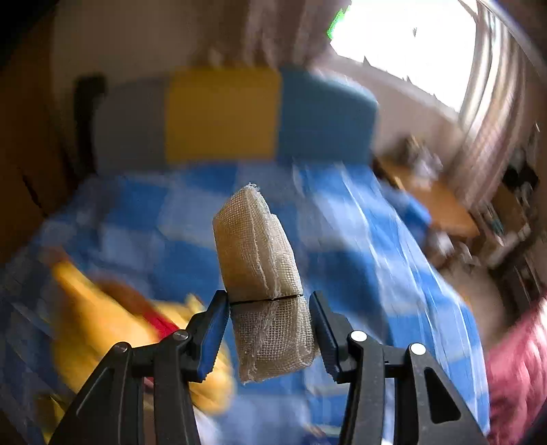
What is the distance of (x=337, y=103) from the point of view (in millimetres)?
575

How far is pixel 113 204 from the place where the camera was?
44.7 cm

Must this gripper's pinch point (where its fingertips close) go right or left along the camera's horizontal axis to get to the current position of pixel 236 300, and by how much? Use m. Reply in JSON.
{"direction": "left", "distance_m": 0.019}

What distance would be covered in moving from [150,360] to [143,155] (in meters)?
0.775

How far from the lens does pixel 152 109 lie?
0.540 meters

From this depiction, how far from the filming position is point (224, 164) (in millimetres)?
628

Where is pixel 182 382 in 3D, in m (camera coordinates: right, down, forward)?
(-0.028, 0.046, 0.052)

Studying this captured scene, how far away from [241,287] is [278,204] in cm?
47.5

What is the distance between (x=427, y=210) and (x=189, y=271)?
87.4cm

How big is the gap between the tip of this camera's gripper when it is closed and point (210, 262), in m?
0.343

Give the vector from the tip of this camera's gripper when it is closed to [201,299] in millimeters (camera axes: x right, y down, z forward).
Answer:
(-133, 82, 261)

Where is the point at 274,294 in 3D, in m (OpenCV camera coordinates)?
(0.003, 0.027, 0.101)

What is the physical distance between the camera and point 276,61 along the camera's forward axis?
0.569 m

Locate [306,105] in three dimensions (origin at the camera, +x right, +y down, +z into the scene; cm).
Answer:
(12.3, -43.4, 57.8)

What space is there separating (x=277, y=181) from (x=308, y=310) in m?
0.549

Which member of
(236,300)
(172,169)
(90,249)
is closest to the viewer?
(236,300)

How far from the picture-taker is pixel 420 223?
2.063 ft

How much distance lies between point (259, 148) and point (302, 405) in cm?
69.4

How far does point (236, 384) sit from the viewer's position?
28.5cm

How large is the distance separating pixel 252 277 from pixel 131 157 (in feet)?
2.572

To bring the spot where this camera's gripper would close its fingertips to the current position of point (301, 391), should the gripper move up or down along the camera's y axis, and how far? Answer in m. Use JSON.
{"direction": "down", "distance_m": 0.222}

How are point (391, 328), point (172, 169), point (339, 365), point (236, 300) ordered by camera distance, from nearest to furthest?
point (339, 365) → point (236, 300) → point (391, 328) → point (172, 169)

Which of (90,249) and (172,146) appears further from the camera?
(172,146)

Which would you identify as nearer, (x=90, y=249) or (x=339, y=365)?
(x=339, y=365)

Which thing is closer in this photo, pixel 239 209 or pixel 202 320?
pixel 202 320

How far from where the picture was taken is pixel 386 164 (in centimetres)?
88.8

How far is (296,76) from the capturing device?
1.756ft
